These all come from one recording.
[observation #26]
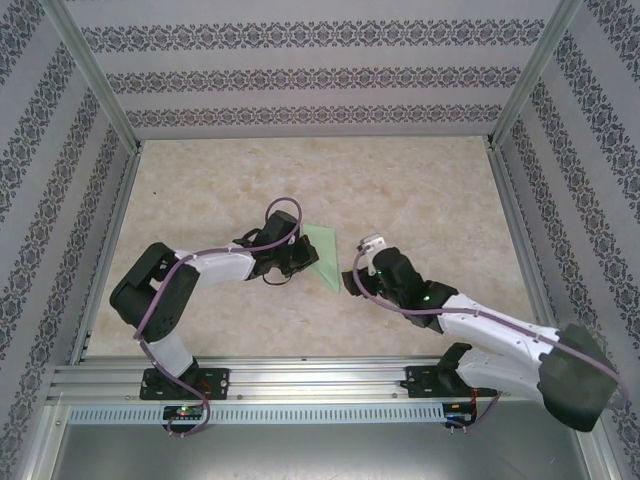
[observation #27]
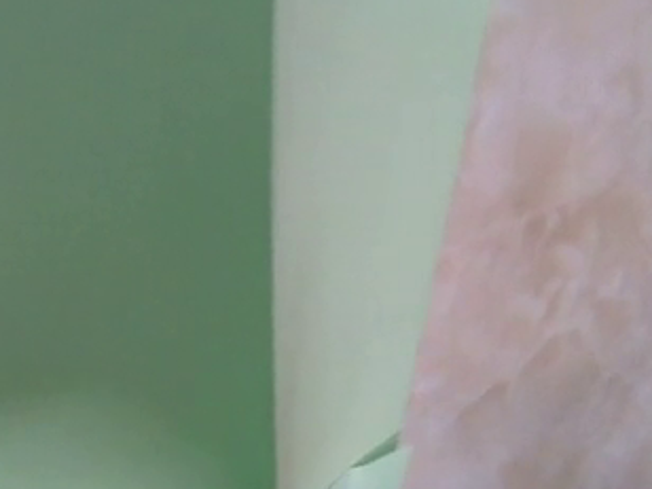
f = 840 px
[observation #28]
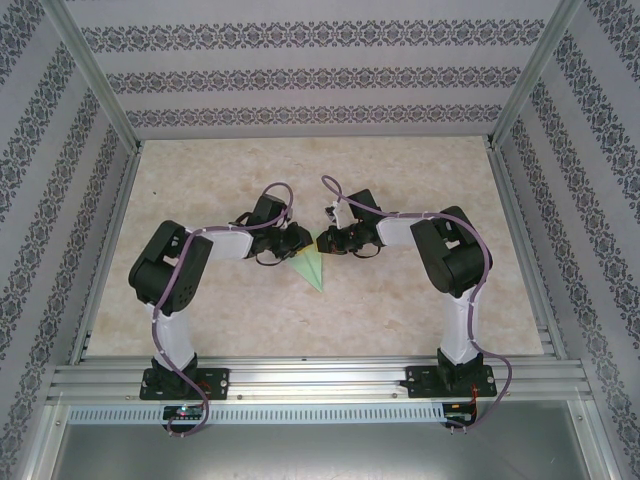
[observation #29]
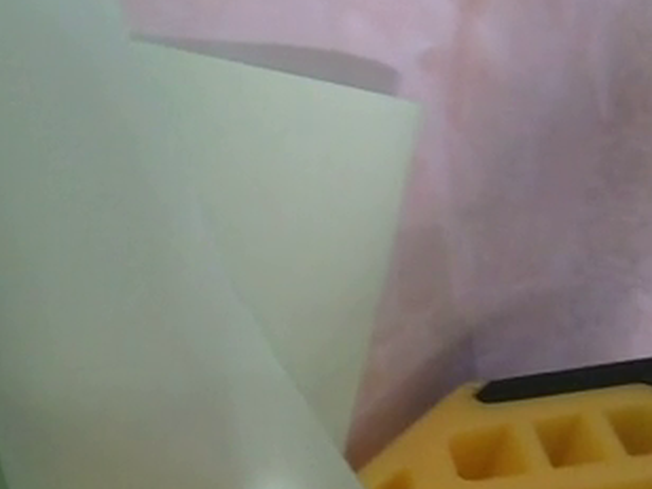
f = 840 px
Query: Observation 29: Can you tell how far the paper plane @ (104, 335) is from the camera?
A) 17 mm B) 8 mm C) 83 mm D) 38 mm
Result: C
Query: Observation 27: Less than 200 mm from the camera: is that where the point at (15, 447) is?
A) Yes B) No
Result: A
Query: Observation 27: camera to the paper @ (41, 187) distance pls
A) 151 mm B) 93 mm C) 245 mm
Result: B
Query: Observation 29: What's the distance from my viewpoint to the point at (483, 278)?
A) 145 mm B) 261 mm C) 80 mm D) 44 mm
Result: A
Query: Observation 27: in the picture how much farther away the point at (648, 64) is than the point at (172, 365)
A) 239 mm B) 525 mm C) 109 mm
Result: C
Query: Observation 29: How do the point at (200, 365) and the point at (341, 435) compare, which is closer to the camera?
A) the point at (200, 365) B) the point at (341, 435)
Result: A
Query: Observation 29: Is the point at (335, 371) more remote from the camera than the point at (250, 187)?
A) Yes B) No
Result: A
